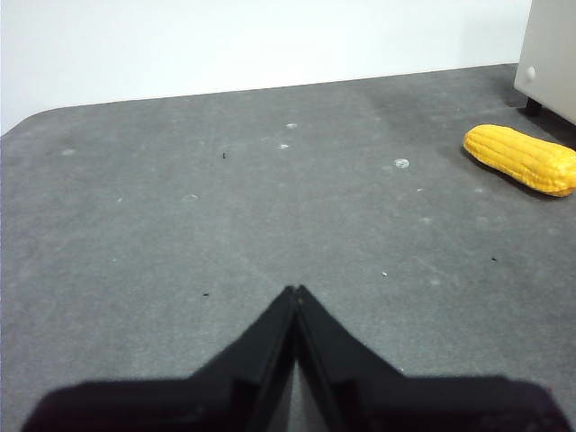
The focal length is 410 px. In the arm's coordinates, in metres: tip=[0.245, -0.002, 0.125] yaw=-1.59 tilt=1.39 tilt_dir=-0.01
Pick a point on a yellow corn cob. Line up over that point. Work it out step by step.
Yellow corn cob: at (521, 159)
Going straight down, the gripper lands: below the picture
Gap right in the picture ≈ 0.205 m
Gap up in the picture ≈ 0.260 m
Picture right, in the arm's axes = (cos(yaw), sin(yaw)) = (cos(-1.59), sin(-1.59)) = (-0.019, -1.000)
Picture up, in the arm's axes = (-sin(yaw), cos(yaw)) = (1.000, -0.019)
Move = gap right × picture right + gap up × picture up = 0.205 × (-0.019, -1.000) + 0.260 × (1.000, -0.019) = (0.256, -0.210) m
New position = tip + move = (0.245, -0.002) + (0.256, -0.210) = (0.501, -0.212) m
Distance to move = √(0.256² + (-0.210)²) = 0.331 m
Already lined up (within 0.02 m)? 0.331 ≥ 0.02, so no
